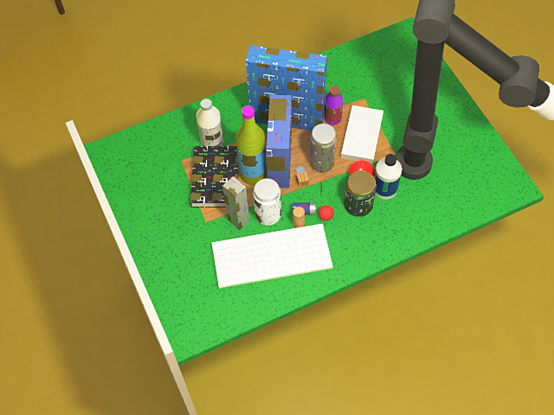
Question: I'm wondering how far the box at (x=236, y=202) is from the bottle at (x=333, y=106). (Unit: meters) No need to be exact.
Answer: 0.4 m

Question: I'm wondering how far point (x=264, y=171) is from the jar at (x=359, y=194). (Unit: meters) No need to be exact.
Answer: 0.3 m

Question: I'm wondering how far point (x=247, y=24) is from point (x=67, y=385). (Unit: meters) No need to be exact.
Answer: 1.8 m

